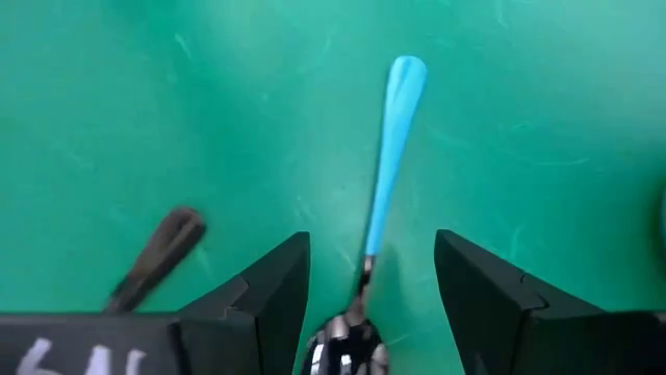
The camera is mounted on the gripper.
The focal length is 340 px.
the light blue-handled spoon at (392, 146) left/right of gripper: right
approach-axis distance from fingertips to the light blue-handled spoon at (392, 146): 64 millimetres
